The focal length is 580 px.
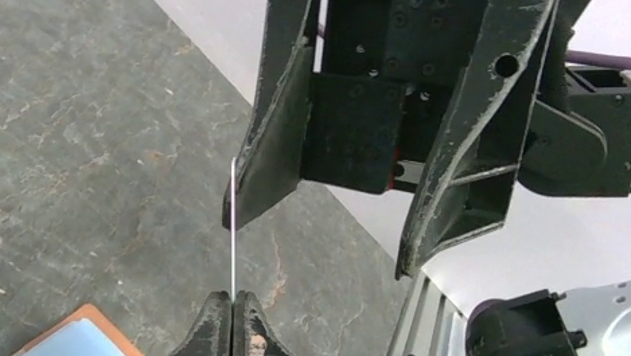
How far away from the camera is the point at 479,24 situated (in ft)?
0.784

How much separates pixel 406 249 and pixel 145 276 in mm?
232

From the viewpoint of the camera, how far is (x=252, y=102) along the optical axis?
746mm

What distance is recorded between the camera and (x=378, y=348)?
533 mm

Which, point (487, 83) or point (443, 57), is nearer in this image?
point (487, 83)

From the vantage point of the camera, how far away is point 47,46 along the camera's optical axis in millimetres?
466

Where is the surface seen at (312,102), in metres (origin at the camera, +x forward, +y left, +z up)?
(0.260, 0.002, 0.032)

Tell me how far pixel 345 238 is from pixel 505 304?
237 mm

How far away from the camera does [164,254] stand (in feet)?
1.294

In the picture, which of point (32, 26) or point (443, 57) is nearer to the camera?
point (443, 57)

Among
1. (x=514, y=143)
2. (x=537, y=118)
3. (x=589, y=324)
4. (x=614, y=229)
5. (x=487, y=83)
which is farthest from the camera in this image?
(x=614, y=229)

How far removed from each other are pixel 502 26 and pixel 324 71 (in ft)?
0.271

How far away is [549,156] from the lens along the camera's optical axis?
1.012 ft

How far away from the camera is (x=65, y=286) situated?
0.309 m

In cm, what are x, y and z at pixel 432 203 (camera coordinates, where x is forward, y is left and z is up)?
(18.9, -3.6, -0.8)

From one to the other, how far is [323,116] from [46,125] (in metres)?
0.231

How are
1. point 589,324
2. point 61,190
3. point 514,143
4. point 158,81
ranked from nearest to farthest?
point 514,143 < point 61,190 < point 589,324 < point 158,81

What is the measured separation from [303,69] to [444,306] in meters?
0.557

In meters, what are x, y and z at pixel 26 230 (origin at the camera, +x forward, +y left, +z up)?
(0.316, 0.166, -0.029)

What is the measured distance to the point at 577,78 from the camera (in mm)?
338

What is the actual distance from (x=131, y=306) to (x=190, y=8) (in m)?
0.506

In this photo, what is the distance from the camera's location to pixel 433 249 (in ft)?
0.668

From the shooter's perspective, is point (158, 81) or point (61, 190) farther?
point (158, 81)
